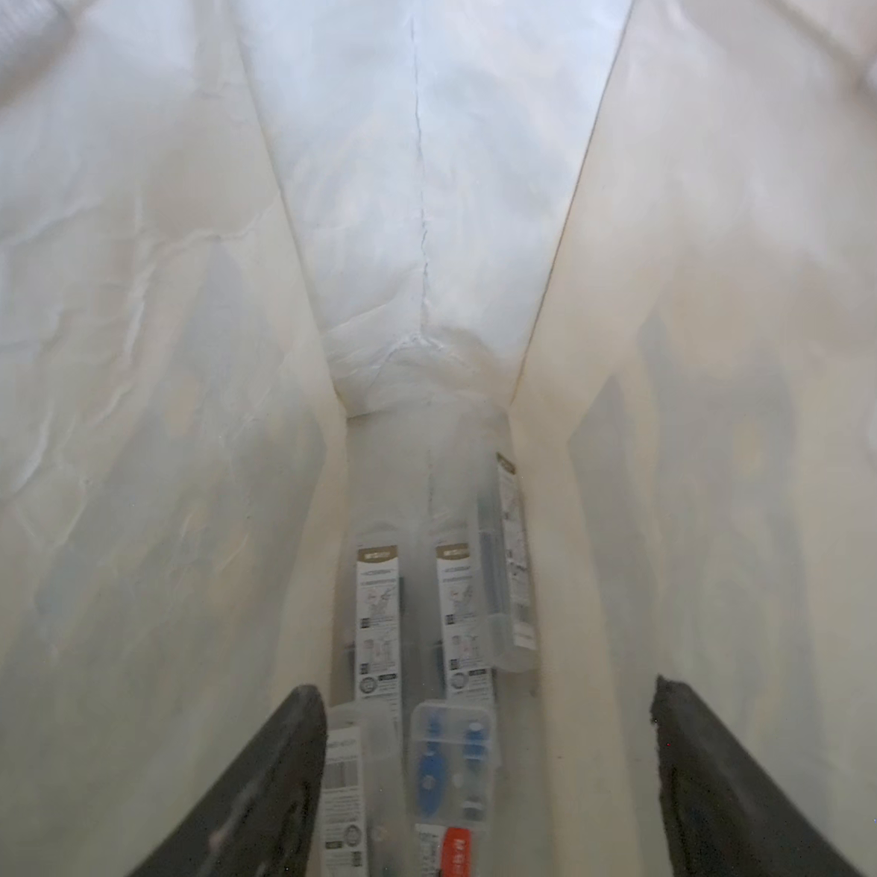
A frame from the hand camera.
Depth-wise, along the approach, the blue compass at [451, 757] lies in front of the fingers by 91 mm.
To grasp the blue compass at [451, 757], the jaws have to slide left.
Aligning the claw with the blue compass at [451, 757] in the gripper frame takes 17 mm to the left and 161 mm down.
